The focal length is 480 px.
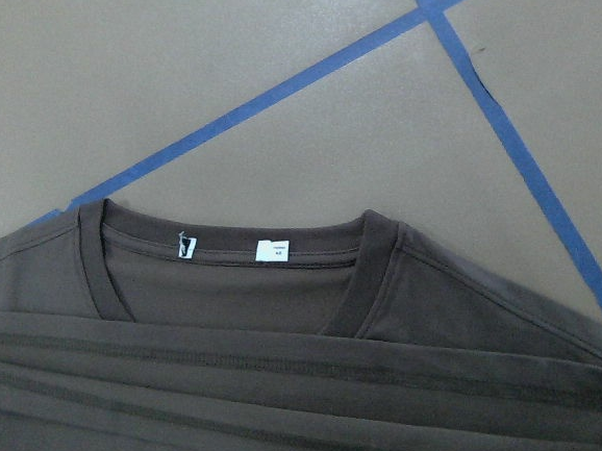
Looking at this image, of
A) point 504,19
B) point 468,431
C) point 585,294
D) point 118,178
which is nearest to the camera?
point 468,431

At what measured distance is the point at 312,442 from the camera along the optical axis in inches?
9.43

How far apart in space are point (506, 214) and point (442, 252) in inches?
1.81

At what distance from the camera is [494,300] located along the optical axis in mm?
239

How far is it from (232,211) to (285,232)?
4.1 cm

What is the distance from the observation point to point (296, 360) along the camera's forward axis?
25.5cm

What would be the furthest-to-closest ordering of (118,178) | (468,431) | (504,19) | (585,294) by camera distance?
(118,178), (504,19), (585,294), (468,431)

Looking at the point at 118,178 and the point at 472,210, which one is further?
the point at 118,178

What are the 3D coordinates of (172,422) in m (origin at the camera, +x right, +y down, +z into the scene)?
(-0.070, 0.107, 0.262)

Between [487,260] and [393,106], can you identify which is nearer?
[487,260]

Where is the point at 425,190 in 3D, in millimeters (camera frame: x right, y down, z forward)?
(70, -20, 273)

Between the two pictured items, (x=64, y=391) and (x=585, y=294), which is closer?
(x=585, y=294)

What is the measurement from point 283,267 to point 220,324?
5.0cm

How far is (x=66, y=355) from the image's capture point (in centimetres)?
28.4

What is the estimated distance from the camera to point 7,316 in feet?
0.986

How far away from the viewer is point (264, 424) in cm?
24.8

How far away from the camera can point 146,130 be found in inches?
12.36

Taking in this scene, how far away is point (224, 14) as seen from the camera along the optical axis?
31.7 cm

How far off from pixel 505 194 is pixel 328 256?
10.2 centimetres

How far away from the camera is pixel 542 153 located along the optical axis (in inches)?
10.35

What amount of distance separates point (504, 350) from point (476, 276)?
3.7 centimetres

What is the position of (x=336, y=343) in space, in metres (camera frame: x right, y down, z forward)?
(0.019, 0.061, 0.252)

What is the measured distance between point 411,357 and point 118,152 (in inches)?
8.77
